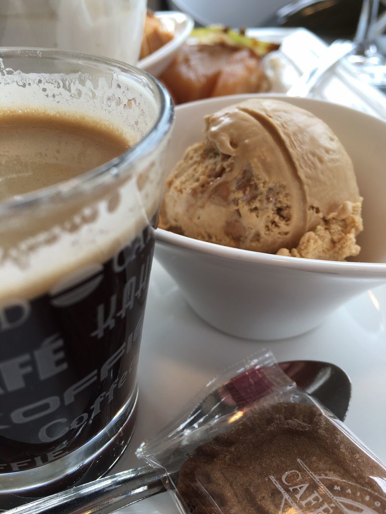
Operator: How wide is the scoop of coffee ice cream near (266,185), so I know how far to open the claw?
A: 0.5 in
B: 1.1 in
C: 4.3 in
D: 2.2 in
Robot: D
